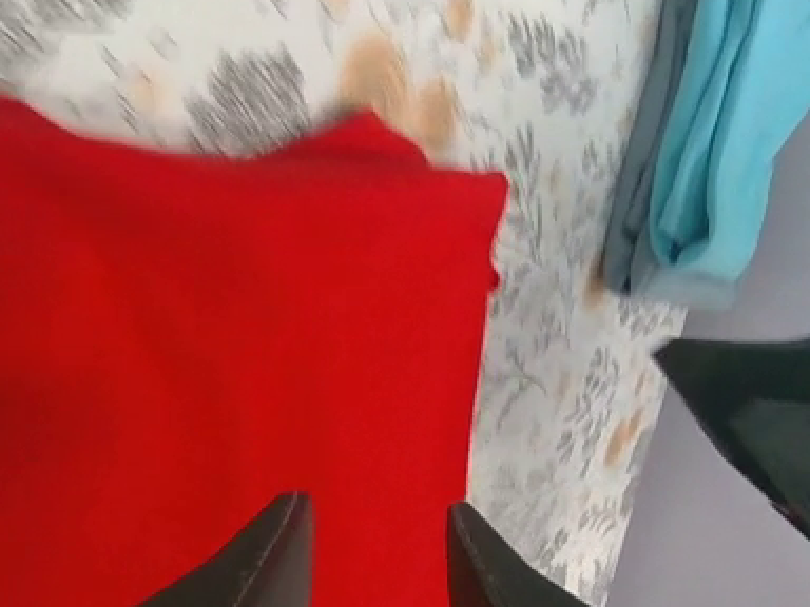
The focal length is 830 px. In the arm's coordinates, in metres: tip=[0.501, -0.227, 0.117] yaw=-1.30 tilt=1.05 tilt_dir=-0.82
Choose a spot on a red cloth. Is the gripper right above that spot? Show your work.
Red cloth: pixel (47, 353)
Going straight down, the gripper lands at: (67, 400)
Offset right in the image ≈ -0.003 m
Offset up in the image ≈ 0.012 m
Image right, in the arm's axes = (cos(yaw), sin(yaw)) = (cos(-1.30), sin(-1.30)) = (0.267, -0.964)
Image up, in the arm's axes = (-sin(yaw), cos(yaw)) = (0.964, 0.267)
Move = offset right × image right + offset up × image up = -0.003 × (0.267, -0.964) + 0.012 × (0.964, 0.267) = (0.011, 0.006) m
Goal = tip + move = (0.501, -0.227) + (0.011, 0.006) = (0.512, -0.221) m
Length of the move = √(0.011² + 0.006²) = 0.013 m
Lined up (within 0.02 m)? 0.013 < 0.02, so yes
